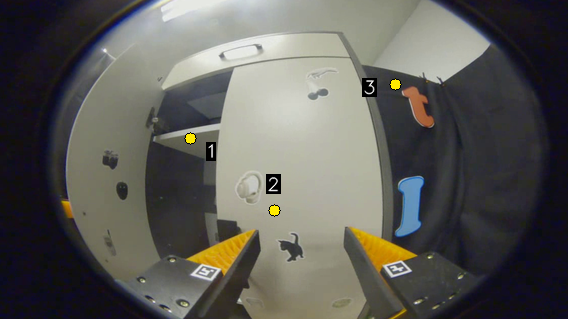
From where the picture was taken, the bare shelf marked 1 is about thirty-six centimetres away.
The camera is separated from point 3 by sixty-one centimetres.
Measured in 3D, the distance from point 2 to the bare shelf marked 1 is thirty centimetres.
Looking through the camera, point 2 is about twenty-one centimetres away.
